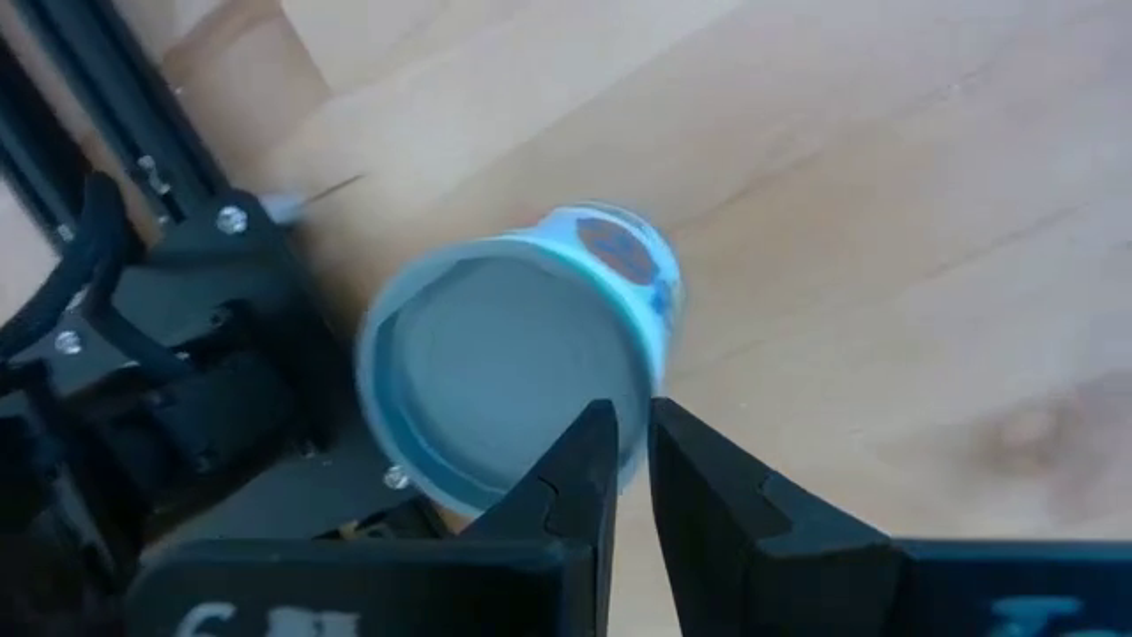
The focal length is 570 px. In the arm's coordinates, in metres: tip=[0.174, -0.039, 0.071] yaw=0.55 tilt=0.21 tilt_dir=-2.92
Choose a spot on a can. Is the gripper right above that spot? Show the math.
Can: pixel (520, 326)
Where the gripper would land: (629, 400)
Error right in the picture ≈ -0.023 m
Error up in the picture ≈ 0.014 m
Picture right, in the arm's axes = (cos(yaw), sin(yaw)) = (cos(0.55), sin(0.55)) = (0.853, 0.523)
Picture up, in the arm's axes = (-sin(yaw), cos(yaw)) = (-0.523, 0.853)
Move = error right × picture right + error up × picture up = -0.023 × (0.853, 0.523) + 0.014 × (-0.523, 0.853) = (-0.027, 0.000) m
Goal = tip + move = (0.174, -0.039) + (-0.027, 0.000) = (0.147, -0.039) m
Distance to move = √((-0.027)² + 0.000²) = 0.027 m
Lined up (within 0.02 m)? 0.027 ≥ 0.02, so no
